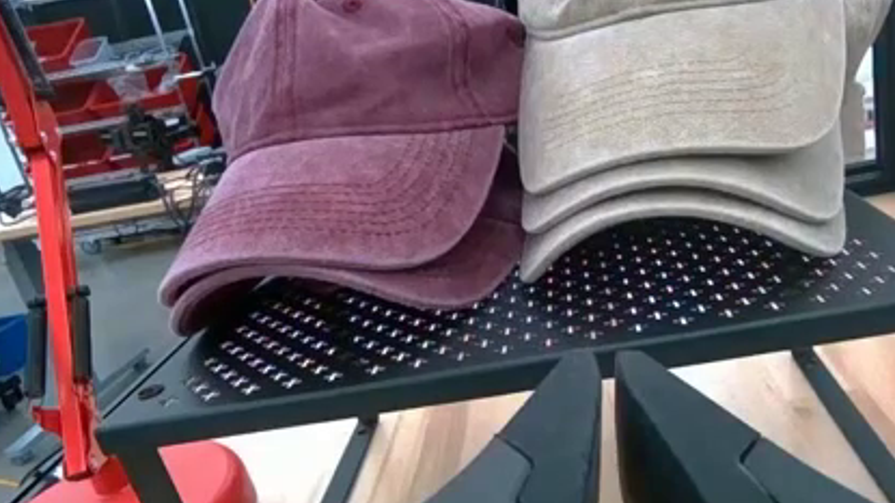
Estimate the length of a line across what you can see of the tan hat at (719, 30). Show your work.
Actual size ~ 13.8 cm
Edge pixels: (530, 33), (842, 29)
Apparent size = sqrt((842 - 530)**2 + (33 - 29)**2) = 312 px
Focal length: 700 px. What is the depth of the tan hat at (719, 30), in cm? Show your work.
Depth = focal length * actual size / apparent size = 700 * 13.8 / 312 = 31.0 cm
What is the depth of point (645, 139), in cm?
25.6
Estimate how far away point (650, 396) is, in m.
0.088
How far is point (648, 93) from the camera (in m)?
0.267
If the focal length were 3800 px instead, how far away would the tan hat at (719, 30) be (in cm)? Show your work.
Depth = focal length * actual size / apparent size = 3800 * 13.8 / 312 = 168.1 cm
